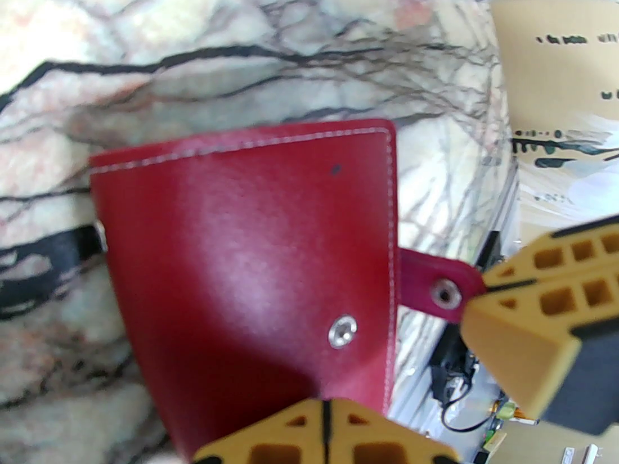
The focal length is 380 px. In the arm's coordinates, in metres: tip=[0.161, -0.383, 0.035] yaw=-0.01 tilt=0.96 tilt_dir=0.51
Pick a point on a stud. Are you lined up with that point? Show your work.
Stud: at (341, 332)
Spot straight below the gripper: (236, 372)
Offset right in the image ≈ 0.008 m
Offset up in the image ≈ 0.019 m
Image right, in the arm's axes = (cos(yaw), sin(yaw)) = (cos(-0.01), sin(-0.01)) = (1.000, -0.010)
Image up, in the arm's axes = (-sin(yaw), cos(yaw)) = (0.010, 1.000)
Move = offset right * image right + offset up * image up = 0.008 * (1.000, -0.010) + 0.019 * (0.010, 1.000) = (0.008, 0.019) m
New position = tip + move = (0.161, -0.383) + (0.008, 0.019) = (0.169, -0.364) m
Distance to move = sqrt(0.008^2 + 0.019^2) = 0.021 m
Lined up (within 0.02 m)? 0.021 >= 0.02, so no
